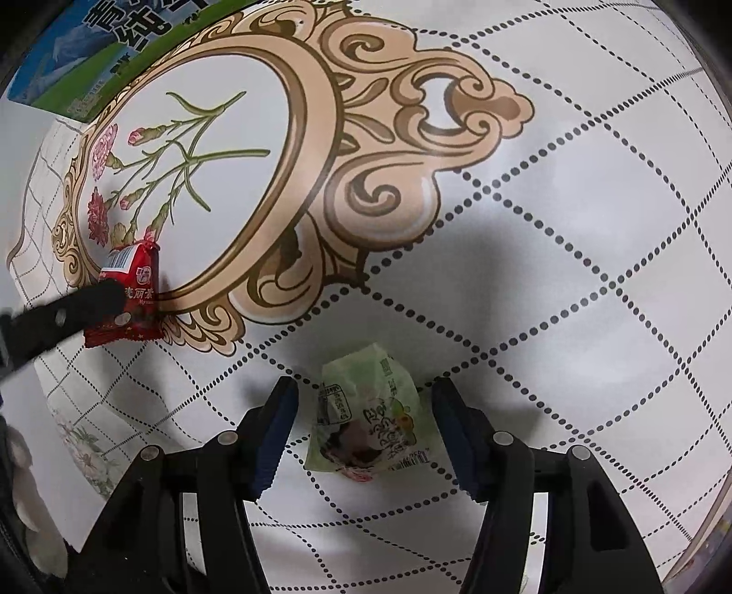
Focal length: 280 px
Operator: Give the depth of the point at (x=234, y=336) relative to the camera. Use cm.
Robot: Approximately 12.2 centimetres.
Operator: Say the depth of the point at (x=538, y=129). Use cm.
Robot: Approximately 7.5 centimetres.
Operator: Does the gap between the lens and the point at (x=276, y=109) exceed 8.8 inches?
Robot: No.
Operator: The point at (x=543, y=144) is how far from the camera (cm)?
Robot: Approximately 7.6 centimetres.
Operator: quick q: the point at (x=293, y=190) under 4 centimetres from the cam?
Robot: No.
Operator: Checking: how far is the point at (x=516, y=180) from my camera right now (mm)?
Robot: Approximately 84 millimetres.
